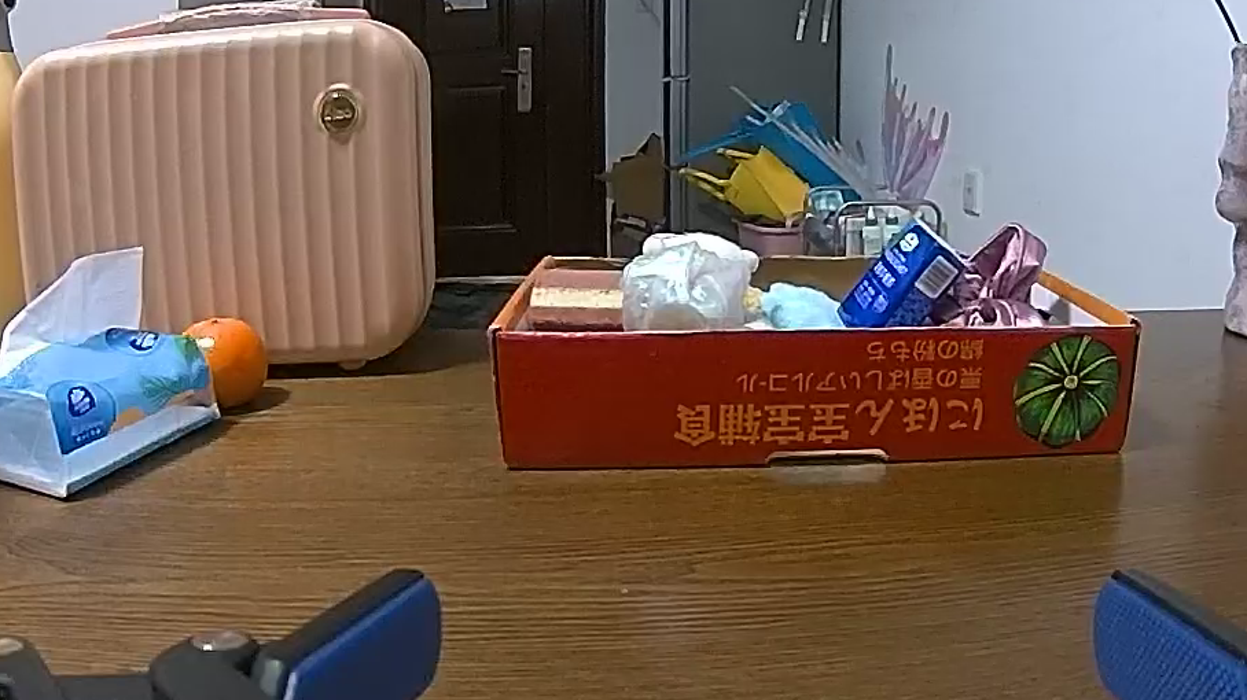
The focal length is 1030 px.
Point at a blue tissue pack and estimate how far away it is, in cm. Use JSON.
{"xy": [70, 416], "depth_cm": 42.7}
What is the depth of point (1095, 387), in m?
0.518
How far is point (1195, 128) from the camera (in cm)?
129.0
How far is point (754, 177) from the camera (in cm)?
290.5
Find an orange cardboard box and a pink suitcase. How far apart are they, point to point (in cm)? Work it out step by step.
Orange cardboard box: at (901, 391), depth ~ 50.8 cm
Pink suitcase: at (245, 143), depth ~ 60.9 cm
Gap across the image ~ 44.0 cm
Depth gap = 60.9 - 50.8 = 10.1 cm
Total distance = sqrt(gap across the image**2 + depth gap**2) = sqrt(44.0**2 + 10.1**2) = 45.1 cm
